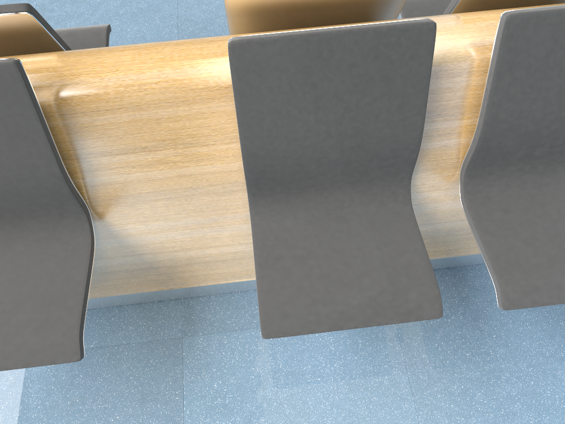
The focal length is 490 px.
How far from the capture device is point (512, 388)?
158 cm

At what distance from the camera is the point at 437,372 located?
1.61 m

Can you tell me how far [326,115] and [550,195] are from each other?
769 millimetres

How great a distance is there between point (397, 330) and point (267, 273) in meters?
0.59

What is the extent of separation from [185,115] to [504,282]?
3.17 feet

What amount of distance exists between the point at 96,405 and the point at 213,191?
802 millimetres

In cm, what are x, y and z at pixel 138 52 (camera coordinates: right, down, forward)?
(-37, -41, 126)

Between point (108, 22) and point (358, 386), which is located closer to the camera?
point (358, 386)

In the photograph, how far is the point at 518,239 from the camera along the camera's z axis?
141cm

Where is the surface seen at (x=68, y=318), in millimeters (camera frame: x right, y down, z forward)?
(-572, 285, 1306)

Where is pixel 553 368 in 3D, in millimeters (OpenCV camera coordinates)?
(891, 515, 1611)

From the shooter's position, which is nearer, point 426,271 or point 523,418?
point 426,271

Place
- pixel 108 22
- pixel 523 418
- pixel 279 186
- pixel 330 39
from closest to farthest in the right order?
1. pixel 330 39
2. pixel 279 186
3. pixel 523 418
4. pixel 108 22

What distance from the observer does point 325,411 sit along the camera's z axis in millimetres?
1561

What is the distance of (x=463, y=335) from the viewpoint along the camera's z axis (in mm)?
1671

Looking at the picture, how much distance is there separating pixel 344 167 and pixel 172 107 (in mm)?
496

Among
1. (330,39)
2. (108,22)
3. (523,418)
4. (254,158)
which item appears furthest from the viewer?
(108,22)

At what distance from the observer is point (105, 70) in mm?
1232

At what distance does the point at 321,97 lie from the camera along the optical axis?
1.22m

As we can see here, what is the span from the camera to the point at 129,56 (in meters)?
1.25

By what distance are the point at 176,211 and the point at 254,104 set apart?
0.46 m

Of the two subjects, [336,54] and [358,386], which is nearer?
[336,54]

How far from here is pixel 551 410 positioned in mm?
1549
